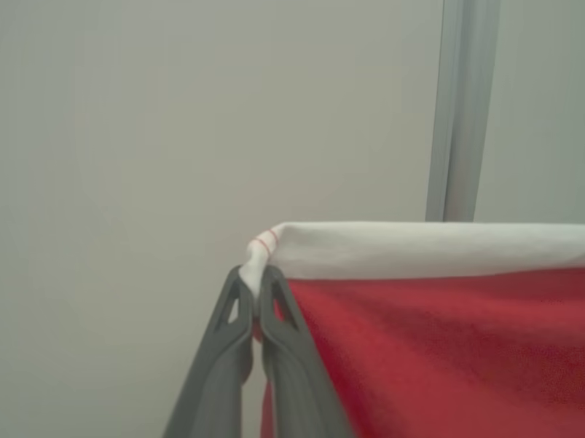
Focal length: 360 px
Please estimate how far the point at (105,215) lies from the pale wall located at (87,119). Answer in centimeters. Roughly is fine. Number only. 9
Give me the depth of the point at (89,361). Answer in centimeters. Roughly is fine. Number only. 37
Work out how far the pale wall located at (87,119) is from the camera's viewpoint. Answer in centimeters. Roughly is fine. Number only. 33
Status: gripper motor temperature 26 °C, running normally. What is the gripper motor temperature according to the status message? The gripper motor temperature is 26 °C.
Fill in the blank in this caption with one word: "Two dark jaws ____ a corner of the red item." pinch
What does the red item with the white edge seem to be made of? It seems to be made of soft fabric.
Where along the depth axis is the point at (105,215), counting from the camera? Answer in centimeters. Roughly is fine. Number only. 35
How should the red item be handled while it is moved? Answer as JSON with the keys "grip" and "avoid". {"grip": "gentle but secure", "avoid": "tugging hard or snagging it"}
